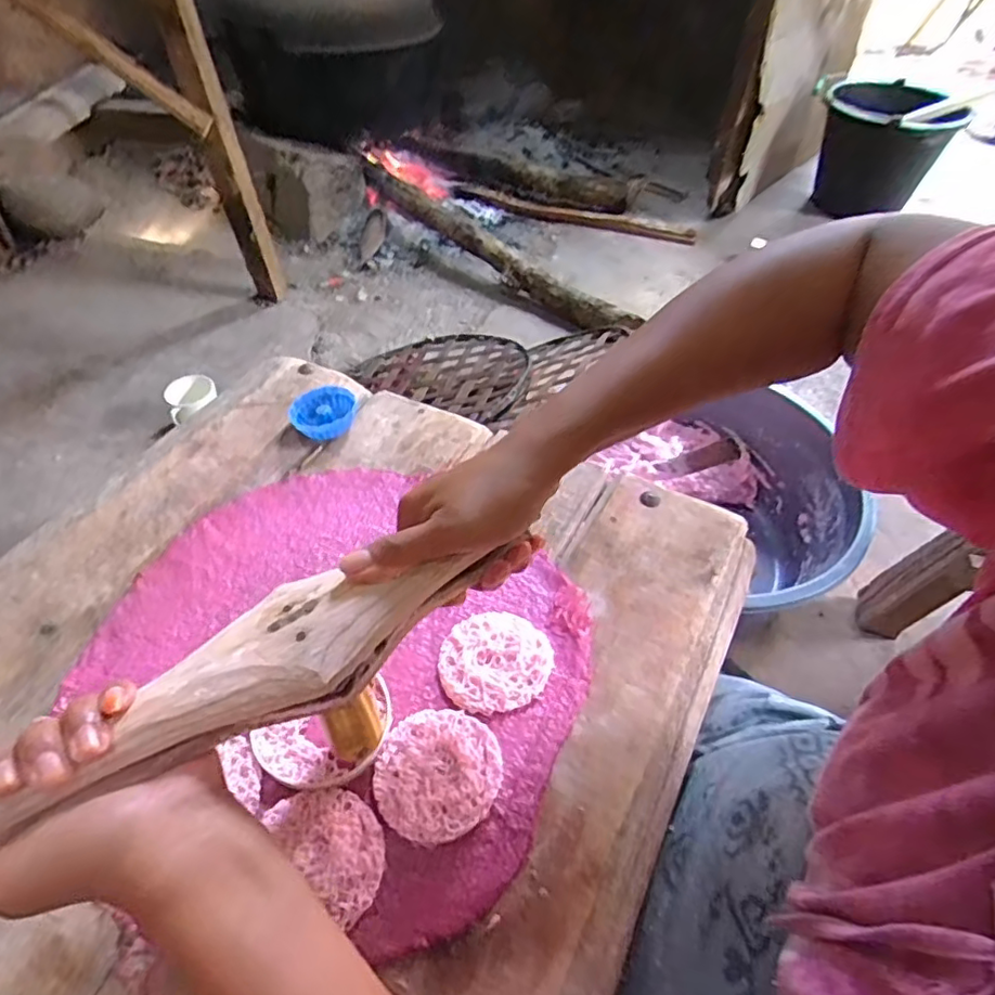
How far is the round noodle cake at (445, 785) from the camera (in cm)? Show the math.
Endpoints: (434, 709), (434, 846)
Real span: about 8.5 cm
Apparent span = 846 - 709 = 137 px
Focal length: about 640 px
Distance from the camera = focal length * real span / apparent span = 640 * 8.5 / 137 = 39.7 cm
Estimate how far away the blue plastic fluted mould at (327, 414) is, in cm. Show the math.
Endpoints: (288, 413), (356, 413)
Real span: about 6.5 cm
Apparent span = 356 - 288 = 68 px
Distance from the camera = focal length * real span / apparent span = 640 * 6.5 / 68 = 61.2 cm
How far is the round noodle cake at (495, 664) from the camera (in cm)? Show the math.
Endpoints: (436, 666), (554, 665)
Real span: about 8.4 cm
Apparent span = sqrt((554 - 436)^2 + (666 - 665)^2) = 118 px
Distance from the camera = focal length * real span / apparent span = 640 * 8.4 / 118 = 45.6 cm
